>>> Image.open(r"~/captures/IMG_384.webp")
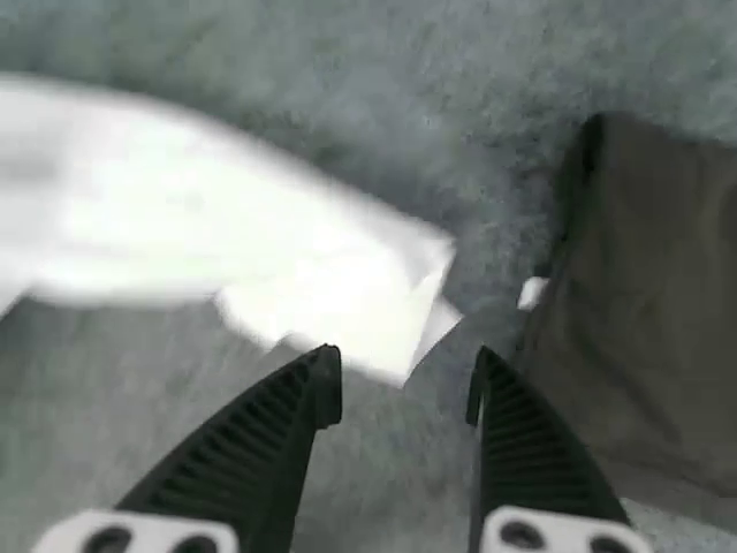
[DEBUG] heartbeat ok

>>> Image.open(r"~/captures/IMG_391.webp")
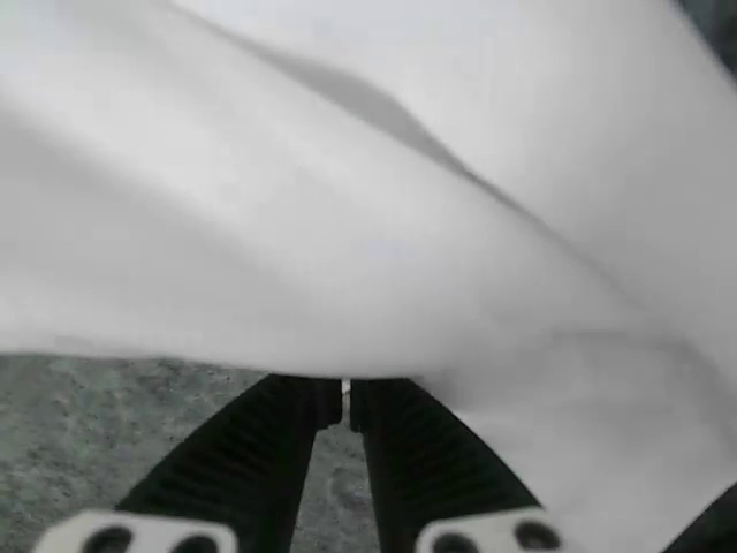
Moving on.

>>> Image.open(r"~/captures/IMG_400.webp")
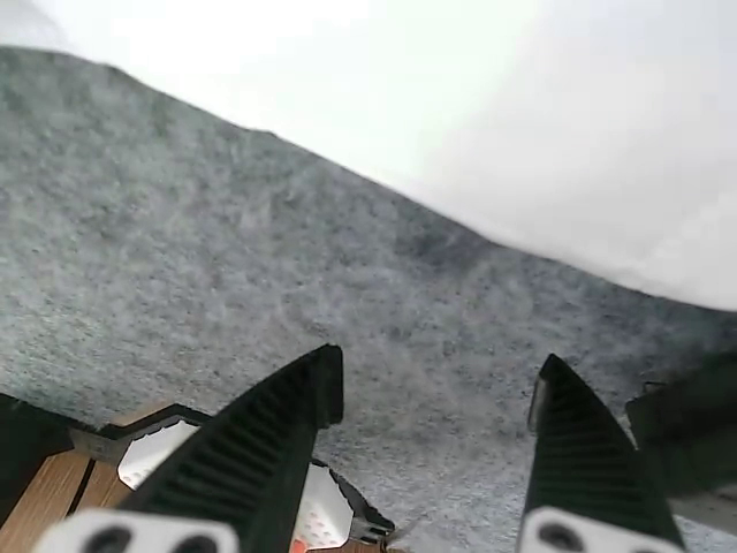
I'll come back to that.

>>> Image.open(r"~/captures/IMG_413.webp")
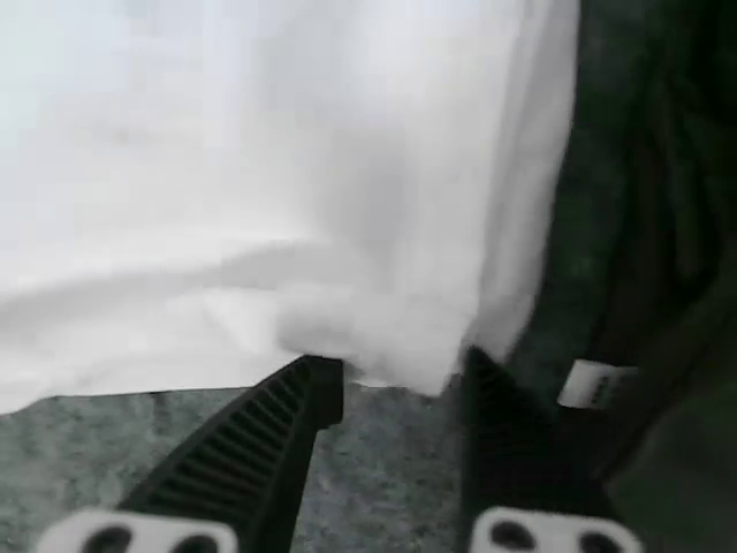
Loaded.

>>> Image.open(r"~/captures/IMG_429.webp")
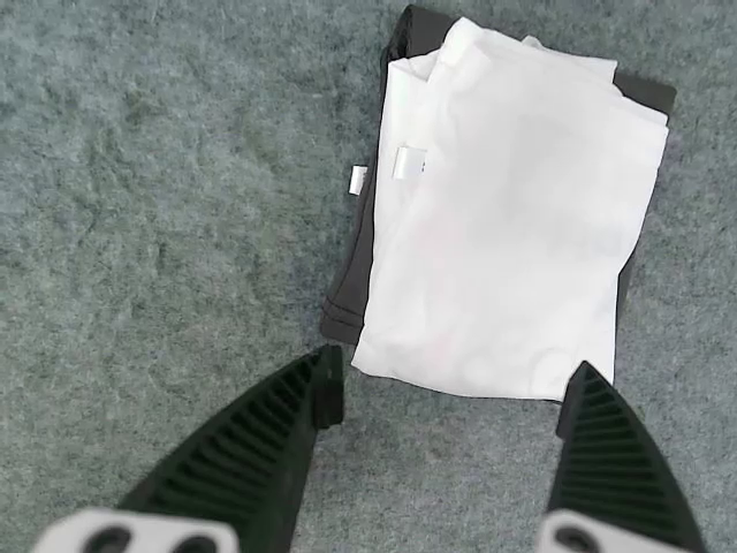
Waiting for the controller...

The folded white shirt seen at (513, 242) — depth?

9.4 in

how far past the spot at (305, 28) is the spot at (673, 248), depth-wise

1.8 in

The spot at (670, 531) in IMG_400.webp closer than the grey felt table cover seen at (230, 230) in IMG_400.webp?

yes

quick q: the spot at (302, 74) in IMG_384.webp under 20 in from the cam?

yes

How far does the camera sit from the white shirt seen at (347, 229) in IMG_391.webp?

4.1 in

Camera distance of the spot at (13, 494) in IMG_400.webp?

8.9 in

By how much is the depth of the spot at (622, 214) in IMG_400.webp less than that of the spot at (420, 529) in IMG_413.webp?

2.1 in

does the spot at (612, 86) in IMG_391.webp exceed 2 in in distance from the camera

yes

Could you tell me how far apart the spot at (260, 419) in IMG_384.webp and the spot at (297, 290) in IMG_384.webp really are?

5.7 in

